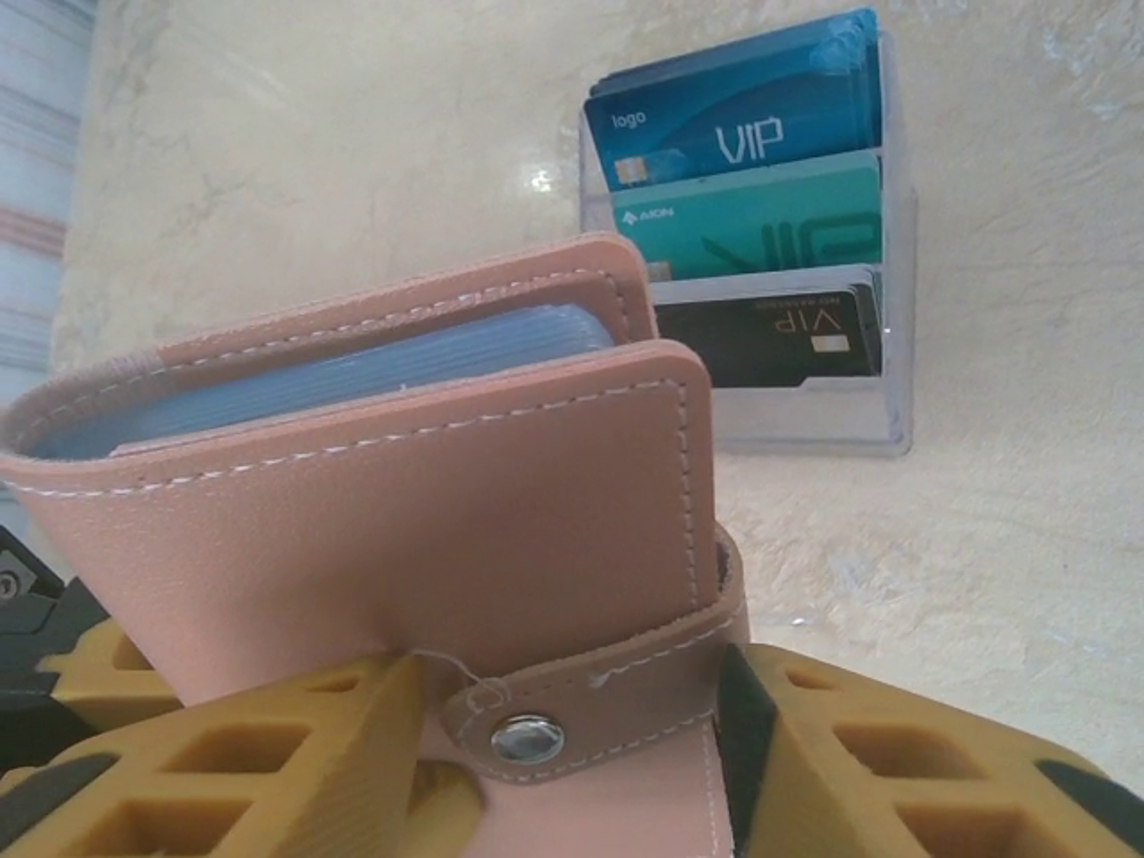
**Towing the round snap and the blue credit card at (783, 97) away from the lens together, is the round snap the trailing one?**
Yes.

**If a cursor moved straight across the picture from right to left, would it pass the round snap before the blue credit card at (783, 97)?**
No.

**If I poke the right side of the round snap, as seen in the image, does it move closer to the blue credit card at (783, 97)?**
No.

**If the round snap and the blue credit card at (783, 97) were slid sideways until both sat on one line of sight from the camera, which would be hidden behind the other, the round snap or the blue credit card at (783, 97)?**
The blue credit card.

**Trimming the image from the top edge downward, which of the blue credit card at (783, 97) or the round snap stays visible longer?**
The round snap.

